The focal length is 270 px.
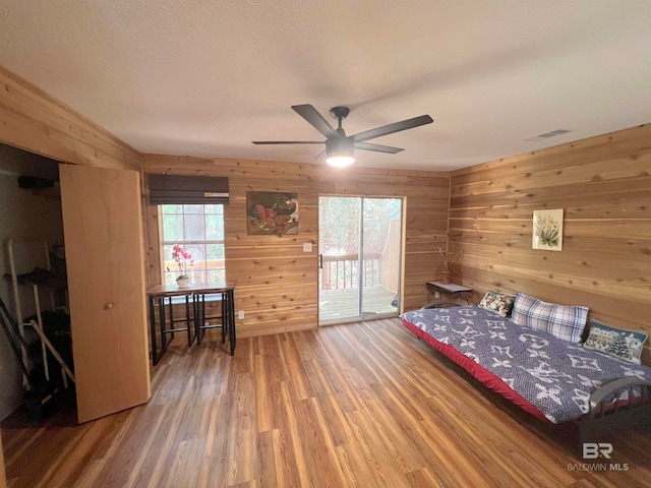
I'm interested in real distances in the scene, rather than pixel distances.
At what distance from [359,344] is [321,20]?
346 centimetres

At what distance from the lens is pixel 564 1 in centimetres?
105

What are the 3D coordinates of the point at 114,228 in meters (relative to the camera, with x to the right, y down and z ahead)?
(-1.73, -0.13, 2.21)

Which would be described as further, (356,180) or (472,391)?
(356,180)

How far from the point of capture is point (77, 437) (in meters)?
2.05

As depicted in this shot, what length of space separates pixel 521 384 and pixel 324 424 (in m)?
1.62

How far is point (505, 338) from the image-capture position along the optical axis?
116 inches

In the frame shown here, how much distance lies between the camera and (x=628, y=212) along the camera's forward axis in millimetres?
2537

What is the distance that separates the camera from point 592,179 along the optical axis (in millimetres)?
2797

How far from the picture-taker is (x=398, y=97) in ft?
6.10

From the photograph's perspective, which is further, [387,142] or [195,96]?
[387,142]

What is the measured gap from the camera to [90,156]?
238cm

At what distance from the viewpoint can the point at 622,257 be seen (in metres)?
2.58

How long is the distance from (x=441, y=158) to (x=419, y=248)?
5.19 ft

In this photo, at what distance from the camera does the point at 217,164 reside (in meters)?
3.65

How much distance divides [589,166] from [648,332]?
166cm

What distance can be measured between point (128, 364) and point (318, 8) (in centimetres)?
288

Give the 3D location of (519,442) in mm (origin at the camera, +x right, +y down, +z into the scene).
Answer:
(1460, 1498, 2035)

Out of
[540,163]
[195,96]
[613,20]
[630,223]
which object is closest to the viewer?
[613,20]

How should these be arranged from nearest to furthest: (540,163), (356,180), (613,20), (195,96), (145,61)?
(613,20) < (145,61) < (195,96) < (540,163) < (356,180)

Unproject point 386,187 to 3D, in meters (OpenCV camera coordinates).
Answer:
(0.99, -0.93, 4.43)

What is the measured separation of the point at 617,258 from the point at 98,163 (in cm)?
503

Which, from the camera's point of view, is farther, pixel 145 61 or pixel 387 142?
pixel 387 142
